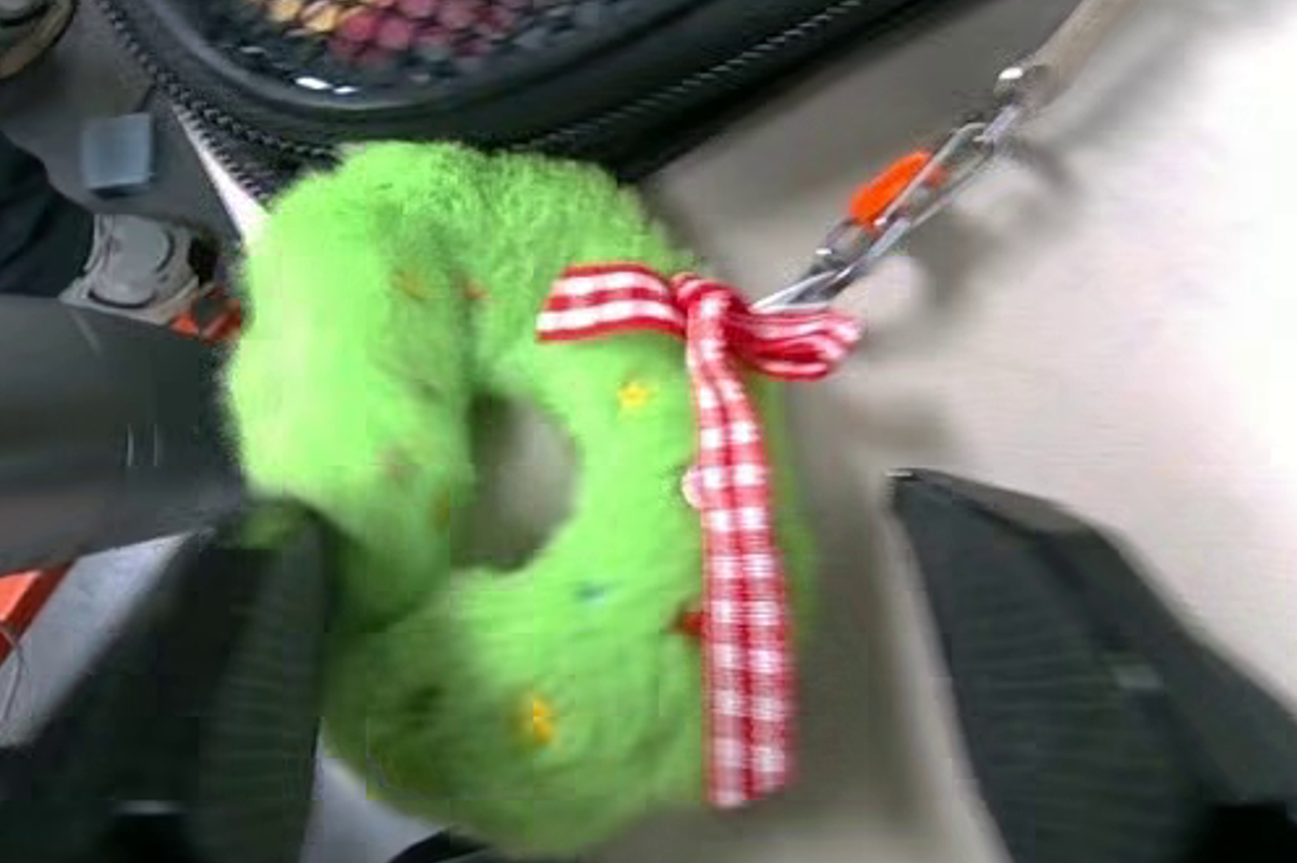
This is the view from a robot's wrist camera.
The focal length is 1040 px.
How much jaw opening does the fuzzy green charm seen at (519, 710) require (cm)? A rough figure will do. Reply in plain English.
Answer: A grasp on the fuzzy green charm seen at (519, 710) requires a jaw opening of about 4 cm.
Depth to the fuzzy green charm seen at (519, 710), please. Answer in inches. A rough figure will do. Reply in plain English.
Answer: In camera coordinates, the fuzzy green charm seen at (519, 710) has a depth of 4 in.
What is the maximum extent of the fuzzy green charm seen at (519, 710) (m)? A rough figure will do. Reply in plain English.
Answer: The span of the fuzzy green charm seen at (519, 710) along its longest direction is 0.07 m.
